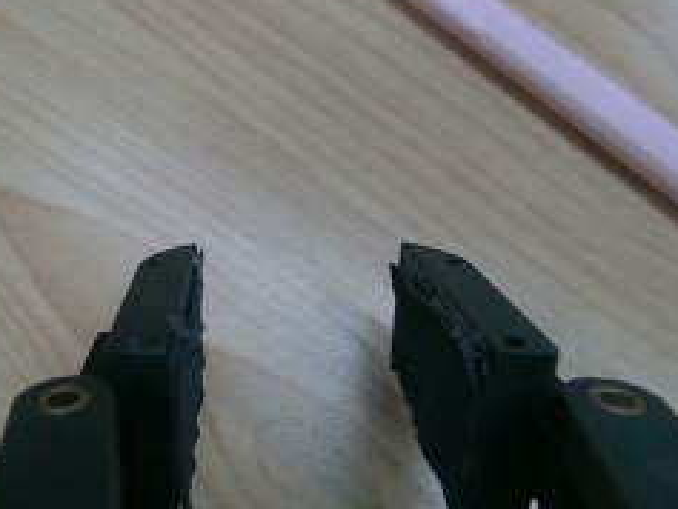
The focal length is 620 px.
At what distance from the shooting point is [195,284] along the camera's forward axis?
0.295ft

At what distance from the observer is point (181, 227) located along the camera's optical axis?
12.9 cm

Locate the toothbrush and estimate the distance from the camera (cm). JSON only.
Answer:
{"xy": [613, 118], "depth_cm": 14.5}

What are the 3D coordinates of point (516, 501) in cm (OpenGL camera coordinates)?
(2.1, -3.0, -7.9)

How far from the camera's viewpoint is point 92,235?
12.6 cm

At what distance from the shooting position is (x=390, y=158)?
0.14m

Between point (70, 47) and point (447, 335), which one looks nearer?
point (447, 335)

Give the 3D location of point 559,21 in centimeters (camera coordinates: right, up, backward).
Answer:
(5.3, 5.7, -16.2)

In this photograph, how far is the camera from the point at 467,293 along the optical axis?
86 millimetres

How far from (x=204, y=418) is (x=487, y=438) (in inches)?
2.25

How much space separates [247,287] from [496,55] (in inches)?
3.16

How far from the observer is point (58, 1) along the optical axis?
15.3 cm

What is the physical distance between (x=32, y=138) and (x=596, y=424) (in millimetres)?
126

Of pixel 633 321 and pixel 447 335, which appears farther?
pixel 633 321

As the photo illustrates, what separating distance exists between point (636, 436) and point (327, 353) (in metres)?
0.06

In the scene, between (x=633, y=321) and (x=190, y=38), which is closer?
(x=633, y=321)

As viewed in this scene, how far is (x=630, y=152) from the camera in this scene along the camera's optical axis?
14.2 centimetres

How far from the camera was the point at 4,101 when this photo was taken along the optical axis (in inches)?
5.45
